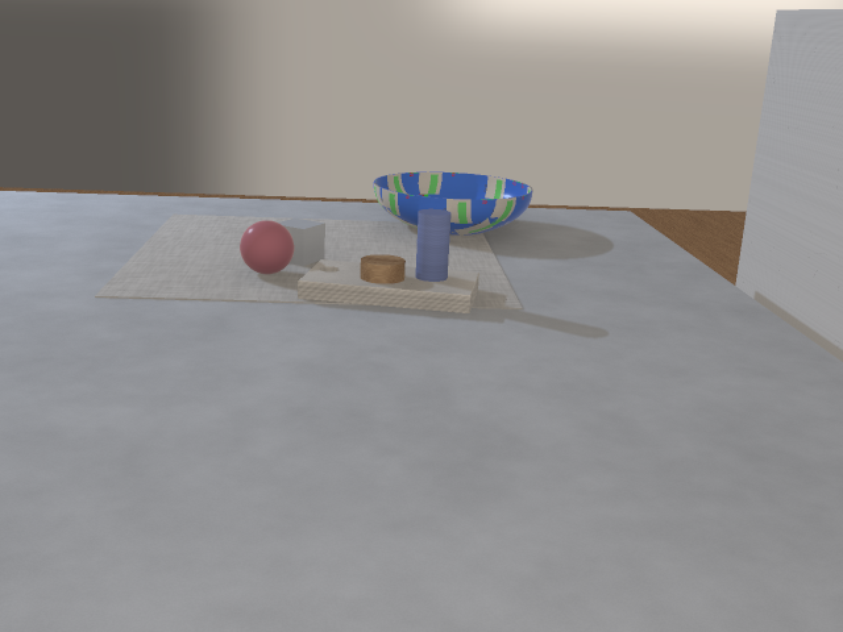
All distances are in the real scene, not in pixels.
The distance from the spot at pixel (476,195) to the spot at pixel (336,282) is 14 inches.
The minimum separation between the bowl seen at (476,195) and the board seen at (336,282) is 6 inches.
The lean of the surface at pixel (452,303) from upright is 0 degrees.
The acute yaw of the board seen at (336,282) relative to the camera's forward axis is 82 degrees.
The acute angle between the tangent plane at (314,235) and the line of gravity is 1 degree.
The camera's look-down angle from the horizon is 17 degrees.
